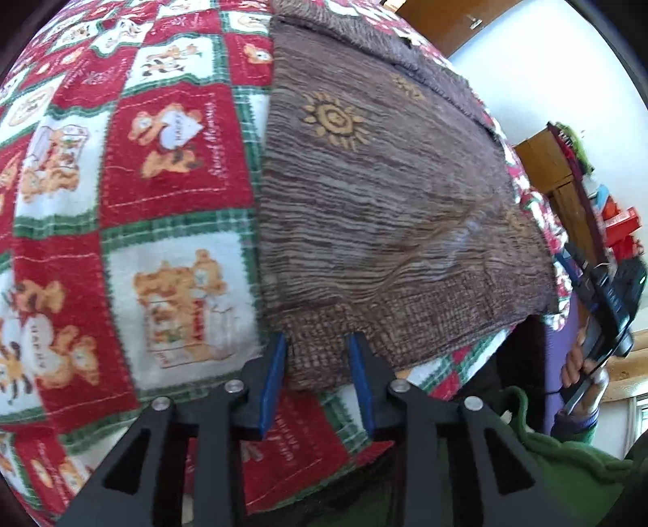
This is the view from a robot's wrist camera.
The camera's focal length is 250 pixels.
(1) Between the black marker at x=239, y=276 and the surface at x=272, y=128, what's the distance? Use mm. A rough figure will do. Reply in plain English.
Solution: I can't see the black marker here.
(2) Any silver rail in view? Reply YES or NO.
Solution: NO
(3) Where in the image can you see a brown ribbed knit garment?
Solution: x=365, y=203
